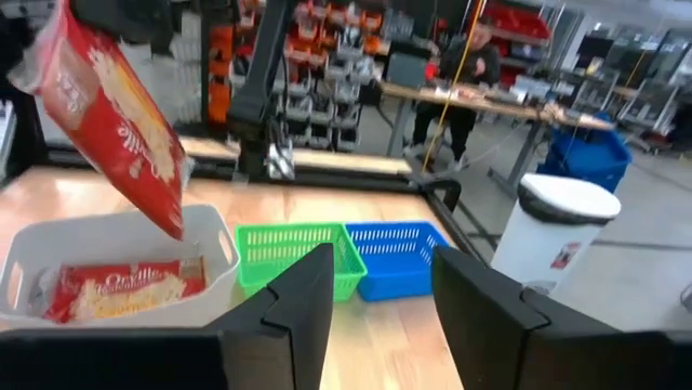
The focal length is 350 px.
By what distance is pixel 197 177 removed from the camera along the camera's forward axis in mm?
652

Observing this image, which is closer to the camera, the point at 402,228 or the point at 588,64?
the point at 402,228

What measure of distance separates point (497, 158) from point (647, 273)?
172.5cm

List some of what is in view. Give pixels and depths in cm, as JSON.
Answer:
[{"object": "similar red pouch", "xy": [119, 287], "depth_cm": 37.1}]

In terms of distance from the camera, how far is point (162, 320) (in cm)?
33.4

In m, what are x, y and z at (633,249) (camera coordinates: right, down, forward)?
(2.142, 0.393, 2.583)

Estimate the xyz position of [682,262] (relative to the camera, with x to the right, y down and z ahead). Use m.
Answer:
(2.453, 0.478, 2.522)

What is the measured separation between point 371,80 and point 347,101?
207mm

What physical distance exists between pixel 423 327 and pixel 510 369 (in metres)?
0.409

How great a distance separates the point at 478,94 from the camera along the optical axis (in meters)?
2.505

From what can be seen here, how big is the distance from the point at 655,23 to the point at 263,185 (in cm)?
602.5

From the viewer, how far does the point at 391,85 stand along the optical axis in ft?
7.498

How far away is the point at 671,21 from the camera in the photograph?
440.1cm

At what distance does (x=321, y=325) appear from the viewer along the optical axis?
0.274ft

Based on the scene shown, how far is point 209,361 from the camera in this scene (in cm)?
3.5

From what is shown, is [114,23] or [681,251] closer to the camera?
[114,23]

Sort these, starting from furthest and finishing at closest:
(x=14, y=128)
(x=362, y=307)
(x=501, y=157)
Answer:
1. (x=501, y=157)
2. (x=14, y=128)
3. (x=362, y=307)

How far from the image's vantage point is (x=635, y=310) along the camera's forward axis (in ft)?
6.400
